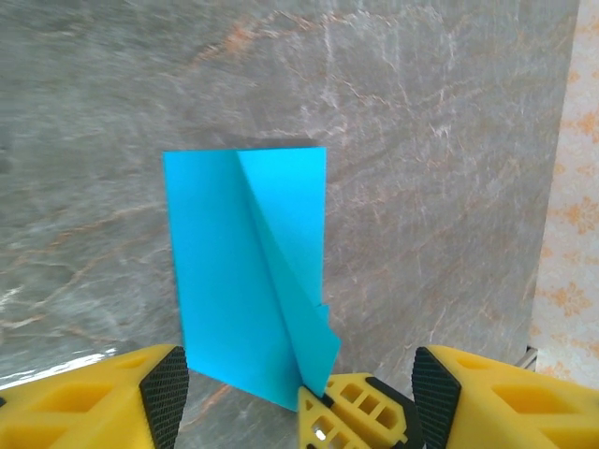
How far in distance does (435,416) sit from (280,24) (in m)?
0.18

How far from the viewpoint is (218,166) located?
17.4 centimetres

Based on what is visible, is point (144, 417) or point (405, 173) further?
point (405, 173)

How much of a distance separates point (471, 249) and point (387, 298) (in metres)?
0.15

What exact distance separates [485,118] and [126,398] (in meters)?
0.39

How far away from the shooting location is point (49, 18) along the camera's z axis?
0.12 m

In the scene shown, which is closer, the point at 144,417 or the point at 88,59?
the point at 144,417

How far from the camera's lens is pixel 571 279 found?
1.963 feet

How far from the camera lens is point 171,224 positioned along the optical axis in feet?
0.54

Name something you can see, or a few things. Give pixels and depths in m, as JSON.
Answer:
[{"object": "table", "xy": [449, 140], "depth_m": 0.321}]

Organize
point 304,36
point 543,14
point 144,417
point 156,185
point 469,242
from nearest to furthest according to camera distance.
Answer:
point 144,417 → point 156,185 → point 304,36 → point 469,242 → point 543,14

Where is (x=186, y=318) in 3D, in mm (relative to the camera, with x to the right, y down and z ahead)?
(-52, 44, 175)

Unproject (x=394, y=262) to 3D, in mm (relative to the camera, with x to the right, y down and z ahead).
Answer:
(79, 29, 291)

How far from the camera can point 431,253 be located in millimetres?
332

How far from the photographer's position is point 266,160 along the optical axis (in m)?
0.19

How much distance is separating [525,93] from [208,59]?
16.18 inches

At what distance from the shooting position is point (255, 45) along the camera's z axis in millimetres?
179

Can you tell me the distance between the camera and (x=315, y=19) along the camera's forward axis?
0.20 metres
